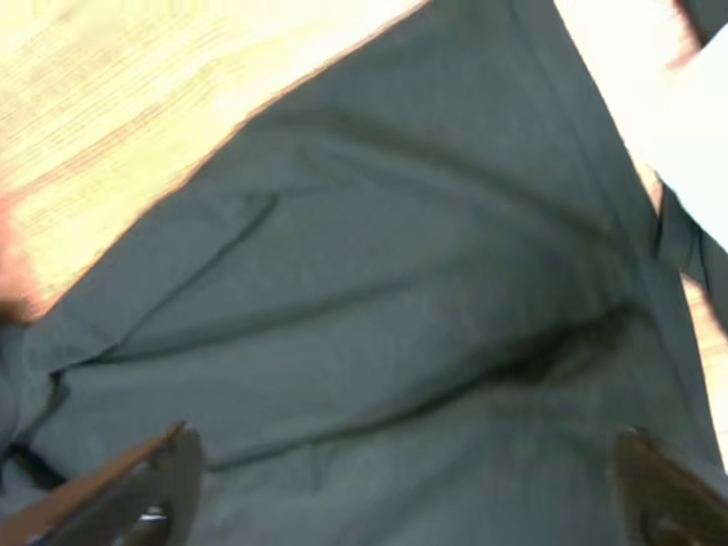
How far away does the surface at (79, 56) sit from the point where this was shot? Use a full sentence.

Along the camera's viewing axis, the surface at (79, 56) is 33.4 cm out.

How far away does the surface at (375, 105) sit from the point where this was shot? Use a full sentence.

Along the camera's viewing axis, the surface at (375, 105) is 27.3 cm out.

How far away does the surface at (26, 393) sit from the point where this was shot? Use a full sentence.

Along the camera's viewing axis, the surface at (26, 393) is 38.1 cm out.

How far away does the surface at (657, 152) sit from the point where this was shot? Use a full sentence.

Along the camera's viewing axis, the surface at (657, 152) is 22.6 cm out.

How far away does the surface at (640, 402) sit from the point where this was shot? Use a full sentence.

Along the camera's viewing axis, the surface at (640, 402) is 24.4 cm out.

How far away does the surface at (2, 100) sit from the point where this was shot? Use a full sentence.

Along the camera's viewing axis, the surface at (2, 100) is 36.0 cm out.

